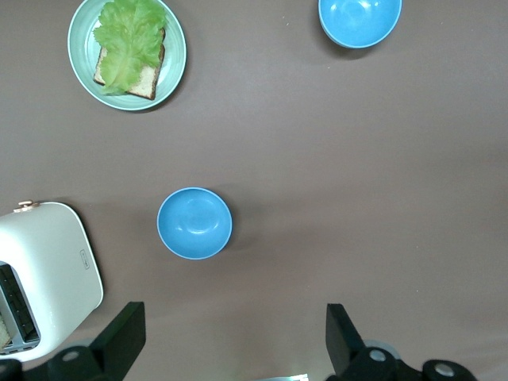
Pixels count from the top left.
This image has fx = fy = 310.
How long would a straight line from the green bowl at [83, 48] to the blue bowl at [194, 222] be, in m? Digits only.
0.37

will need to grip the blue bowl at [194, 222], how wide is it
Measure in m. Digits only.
0.14

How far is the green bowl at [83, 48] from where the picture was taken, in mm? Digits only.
539

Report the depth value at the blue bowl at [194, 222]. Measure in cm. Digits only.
60

